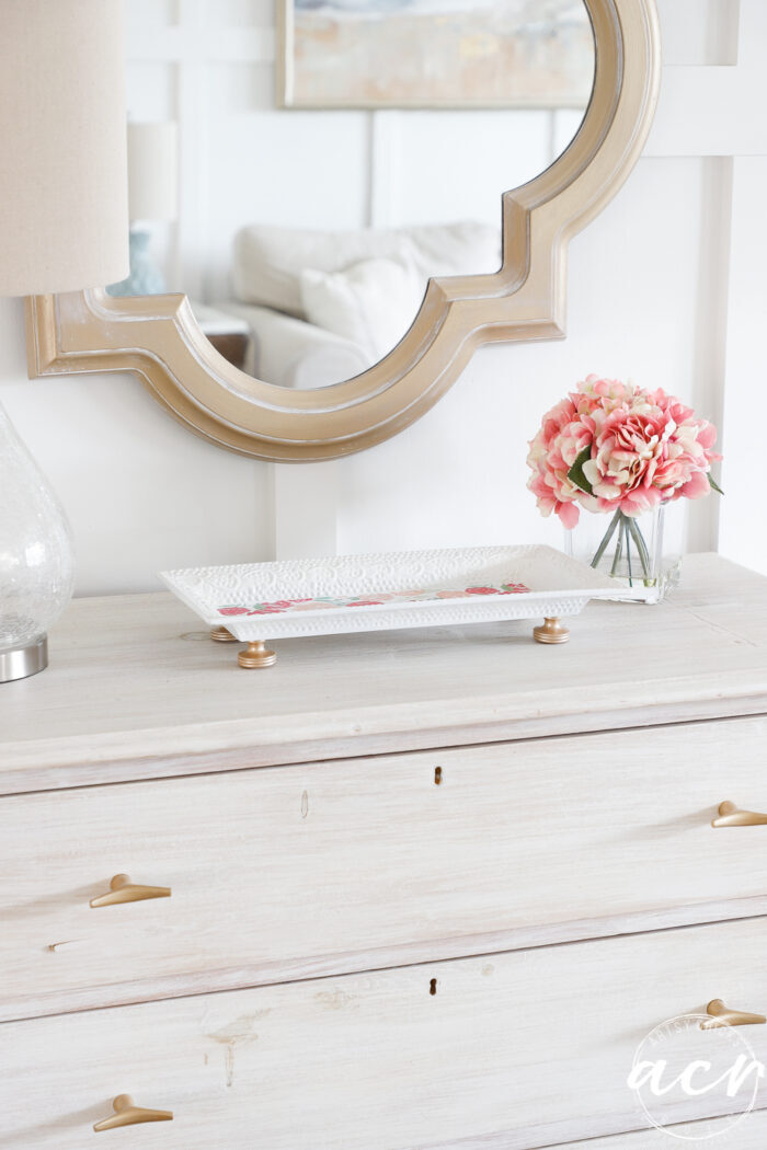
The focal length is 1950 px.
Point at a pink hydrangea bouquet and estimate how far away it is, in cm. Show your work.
Location: (620, 458)
Opposite edges: (530, 469), (714, 441)
Apparent size = √((714 - 530)² + (469 - 441)²) = 186 px
Real size ≈ 16.0 cm
Distance = focal length · real size / apparent size = 1950 · 16.0 / 186 = 167.7 cm
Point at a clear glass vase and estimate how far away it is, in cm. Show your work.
Location: (627, 552)
Opposite edges: (577, 524), (677, 581)
Apparent size = √((677 - 577)² + (581 - 524)²) = 115 px
Real size ≈ 10.4 cm
Distance = focal length · real size / apparent size = 1950 · 10.4 / 115 = 176.3 cm
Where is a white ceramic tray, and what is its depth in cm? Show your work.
Location: (389, 590)
Opposite edges: (179, 597), (613, 583)
Apparent size = √((613 - 179)² + (597 - 583)²) = 434 px
Real size ≈ 37.5 cm
Distance = focal length · real size / apparent size = 1950 · 37.5 / 434 = 168.5 cm
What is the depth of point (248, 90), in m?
1.71
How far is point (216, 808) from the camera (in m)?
1.49
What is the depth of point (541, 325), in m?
1.81
